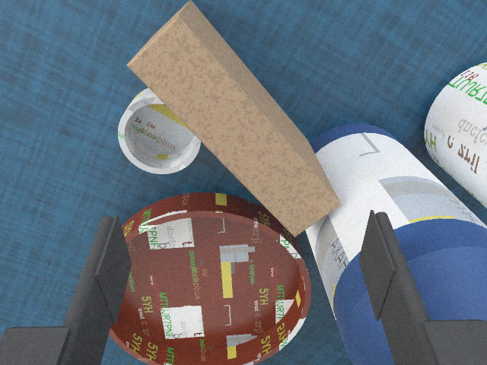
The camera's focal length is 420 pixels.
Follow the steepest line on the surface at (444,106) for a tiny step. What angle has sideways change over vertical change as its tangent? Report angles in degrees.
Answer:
0°.
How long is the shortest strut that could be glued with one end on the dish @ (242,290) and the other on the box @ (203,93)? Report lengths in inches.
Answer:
1.1 inches.
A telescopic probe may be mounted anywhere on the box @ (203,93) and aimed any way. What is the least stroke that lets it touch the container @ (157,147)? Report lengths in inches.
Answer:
0.3 inches.
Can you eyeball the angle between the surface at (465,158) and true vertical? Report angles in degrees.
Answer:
0°.
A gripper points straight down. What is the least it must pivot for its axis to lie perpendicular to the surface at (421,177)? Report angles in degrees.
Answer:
90°.
